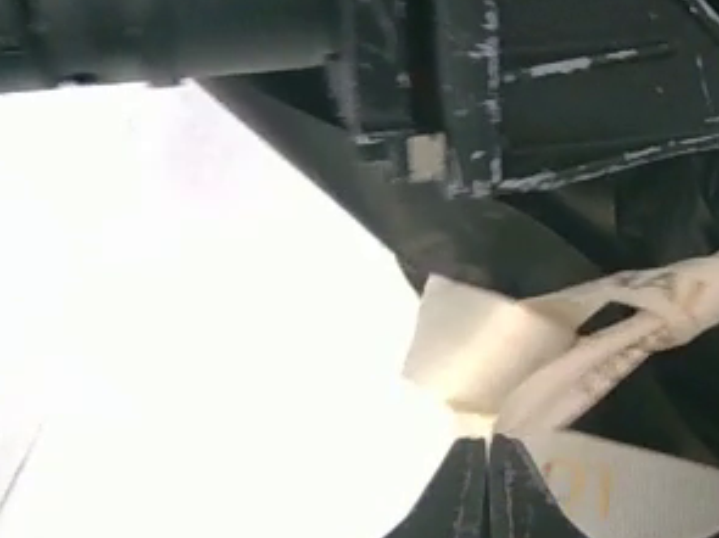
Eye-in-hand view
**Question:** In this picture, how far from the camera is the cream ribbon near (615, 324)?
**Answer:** 23.8 cm

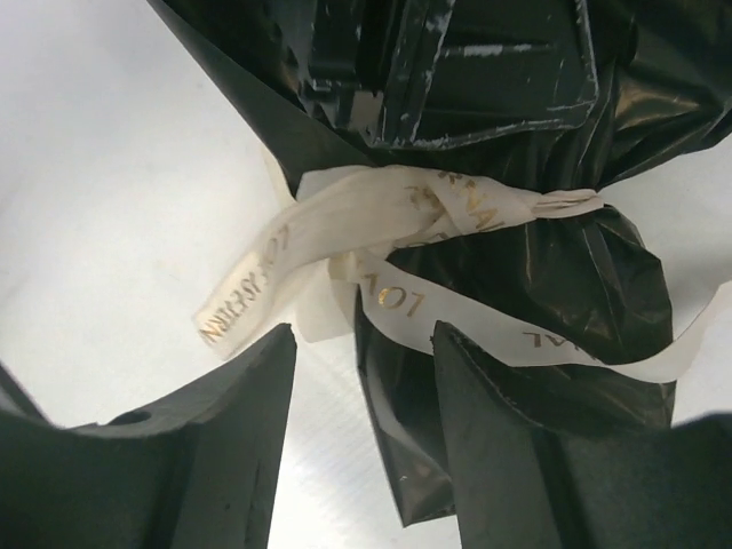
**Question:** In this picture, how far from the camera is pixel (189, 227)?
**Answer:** 25.0 cm

